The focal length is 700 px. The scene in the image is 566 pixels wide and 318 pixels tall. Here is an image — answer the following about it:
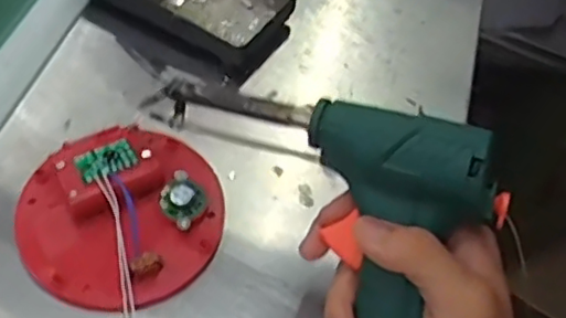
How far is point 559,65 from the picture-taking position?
86.0cm

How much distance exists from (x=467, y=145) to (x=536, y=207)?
3.026ft

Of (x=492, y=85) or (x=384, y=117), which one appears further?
(x=492, y=85)

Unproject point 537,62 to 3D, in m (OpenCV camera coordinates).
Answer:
(0.303, -0.117, 0.854)

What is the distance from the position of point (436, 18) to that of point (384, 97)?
0.361ft

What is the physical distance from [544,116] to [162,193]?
659 millimetres

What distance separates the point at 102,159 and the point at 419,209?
0.194 metres

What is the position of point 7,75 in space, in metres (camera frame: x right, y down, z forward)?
(-0.199, -0.060, 0.484)

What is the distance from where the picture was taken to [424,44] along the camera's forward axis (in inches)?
21.01

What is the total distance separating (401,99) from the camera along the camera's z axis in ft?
1.633

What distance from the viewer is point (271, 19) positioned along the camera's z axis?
1.704 ft

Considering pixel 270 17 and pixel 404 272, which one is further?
pixel 270 17

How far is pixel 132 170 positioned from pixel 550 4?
1.982 ft

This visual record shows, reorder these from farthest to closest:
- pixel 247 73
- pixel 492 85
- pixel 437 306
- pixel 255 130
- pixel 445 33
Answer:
pixel 492 85 → pixel 445 33 → pixel 247 73 → pixel 255 130 → pixel 437 306

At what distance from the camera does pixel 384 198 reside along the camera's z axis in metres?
0.333

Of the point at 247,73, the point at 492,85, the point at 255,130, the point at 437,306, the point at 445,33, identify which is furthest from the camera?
the point at 492,85

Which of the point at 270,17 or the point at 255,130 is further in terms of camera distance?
the point at 270,17

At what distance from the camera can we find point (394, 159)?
32.6 centimetres

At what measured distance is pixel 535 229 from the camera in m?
1.207

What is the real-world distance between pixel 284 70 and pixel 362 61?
0.197 ft

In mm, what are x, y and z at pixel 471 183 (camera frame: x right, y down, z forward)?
(84, 11, 321)

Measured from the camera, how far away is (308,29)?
53.4 centimetres

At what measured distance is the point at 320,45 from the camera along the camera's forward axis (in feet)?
1.723
